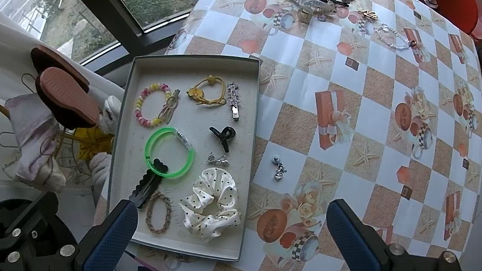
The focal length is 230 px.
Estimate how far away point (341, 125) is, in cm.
32.9
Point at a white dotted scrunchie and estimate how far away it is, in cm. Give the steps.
Position in the image: (215, 183)
Edge pixels: (202, 171), (217, 236)
Span in pixels = sqrt((217 - 202)**2 + (236 - 171)**2) = 67 px
Physical span ~ 9.1 cm
Distance from the camera = focal length * physical span / span in pixels = 230 * 9.1 / 67 = 31.2 cm
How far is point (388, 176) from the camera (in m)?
0.305
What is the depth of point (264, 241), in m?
0.308
